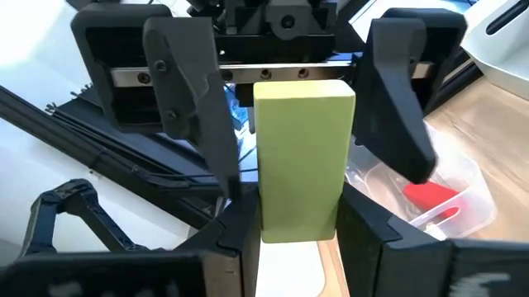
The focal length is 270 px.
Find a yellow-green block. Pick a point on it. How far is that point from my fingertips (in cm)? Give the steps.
Where the fingertips would meet: at (295, 195), depth ≈ 10.9 cm
Yellow-green block: at (302, 157), depth ≈ 8.8 cm
Ahead = object depth − fingertip depth = 8.8 − 10.9 = -2.1 cm
Right of the fingertips ≈ 0.0 cm
Down from the fingertips ≈ -1.6 cm
Distance = √(ahead² + right² + down²) = √((-2.1)² + 0.0² + (-1.6)²) = 2.6 cm
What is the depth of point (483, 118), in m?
0.377
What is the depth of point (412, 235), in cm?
6.4
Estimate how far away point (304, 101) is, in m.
0.079
